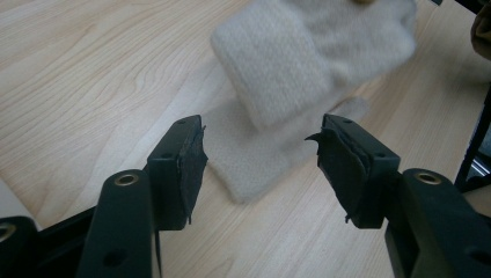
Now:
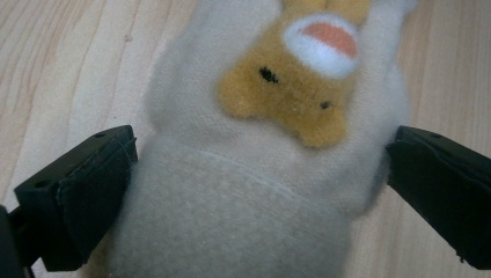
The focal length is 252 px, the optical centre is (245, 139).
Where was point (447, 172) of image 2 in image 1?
on the gripper
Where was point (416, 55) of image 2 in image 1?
[381, 122]
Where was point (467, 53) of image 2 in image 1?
[411, 132]
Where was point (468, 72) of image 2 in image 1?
[408, 142]
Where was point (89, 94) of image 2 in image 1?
[212, 82]
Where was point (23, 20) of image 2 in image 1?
[194, 42]
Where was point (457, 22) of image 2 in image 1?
[411, 115]
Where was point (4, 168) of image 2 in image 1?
[168, 99]
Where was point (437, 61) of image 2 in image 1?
[392, 130]
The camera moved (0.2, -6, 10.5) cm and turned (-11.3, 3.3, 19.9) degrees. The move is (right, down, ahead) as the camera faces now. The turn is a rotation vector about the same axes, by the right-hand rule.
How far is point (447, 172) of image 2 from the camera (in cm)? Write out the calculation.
Same point in image 1: it moves with the camera, so can't triangulate
Depth by eye ~ 6.4 cm
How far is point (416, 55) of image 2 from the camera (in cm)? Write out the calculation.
Same point in image 1: (381, 122)
Lens distortion: small
With the camera's turn undone = (381, 122) rotated by (11.3, -3.3, -19.9) degrees = (347, 28)
Disparity in x = 347 - 416 = -69 px
Pixels from centre = 347 - 245 = 102 px
Depth = (focal length * move right - pixels from centre * move ahead) / disparity = (252 * 0.2 - 102 * 10.5) / (-69) = (50.4 - 1071) / (-69) = -1020.6 / (-69) = 14.8 cm
